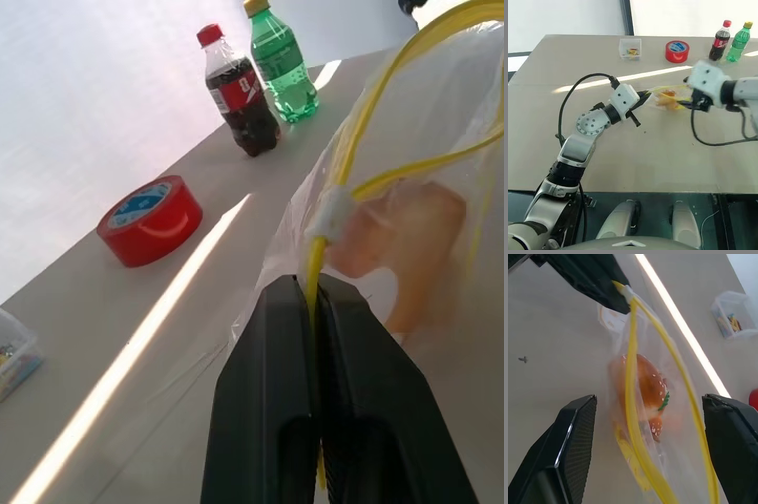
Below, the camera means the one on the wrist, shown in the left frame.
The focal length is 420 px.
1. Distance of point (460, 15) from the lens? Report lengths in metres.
It's 0.102m away.
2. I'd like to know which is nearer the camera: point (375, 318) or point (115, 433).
It looks like point (375, 318) is nearer.
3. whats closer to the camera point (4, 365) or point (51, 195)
Point (4, 365) is closer.
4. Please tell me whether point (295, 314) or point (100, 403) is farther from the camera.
Point (100, 403) is the more distant one.
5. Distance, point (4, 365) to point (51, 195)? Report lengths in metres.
~0.491m
